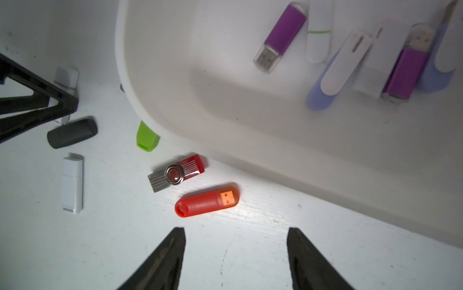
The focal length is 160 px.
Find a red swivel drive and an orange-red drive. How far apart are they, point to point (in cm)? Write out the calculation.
Red swivel drive: at (176, 173), depth ≈ 14.7 cm
Orange-red drive: at (206, 199), depth ≈ 14.9 cm
Difference across the image ≈ 3.5 cm
Depth difference = 14.9 − 14.7 = 0.2 cm
Distance = √(difference across the image² + depth difference²) = √(3.5² + 0.2²) = 3.5 cm
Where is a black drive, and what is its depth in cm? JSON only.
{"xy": [72, 132], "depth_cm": 16.2}
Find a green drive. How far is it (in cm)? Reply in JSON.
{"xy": [148, 138], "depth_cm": 15.0}
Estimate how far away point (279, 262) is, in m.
0.155
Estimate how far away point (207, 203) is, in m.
0.149
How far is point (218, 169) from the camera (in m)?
0.152
